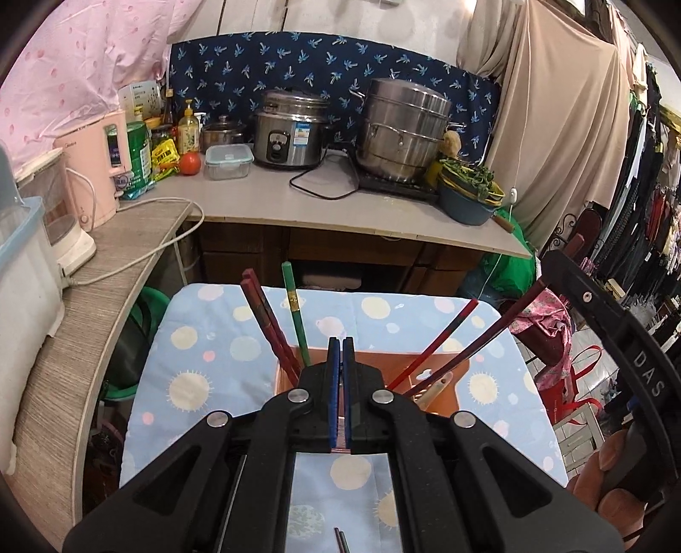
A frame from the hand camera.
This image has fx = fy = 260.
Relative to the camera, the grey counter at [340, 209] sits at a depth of 67.2 centimeters.
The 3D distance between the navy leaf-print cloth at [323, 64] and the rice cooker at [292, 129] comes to 38.7 centimeters.
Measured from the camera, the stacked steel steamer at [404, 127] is 66.0 centimeters away.
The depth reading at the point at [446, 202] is 78.3 centimeters.
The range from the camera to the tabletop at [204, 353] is 34.2 centimeters.
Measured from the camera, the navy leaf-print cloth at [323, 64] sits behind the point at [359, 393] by 68.5 centimeters.
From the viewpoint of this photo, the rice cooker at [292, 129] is 70.5 centimeters away.
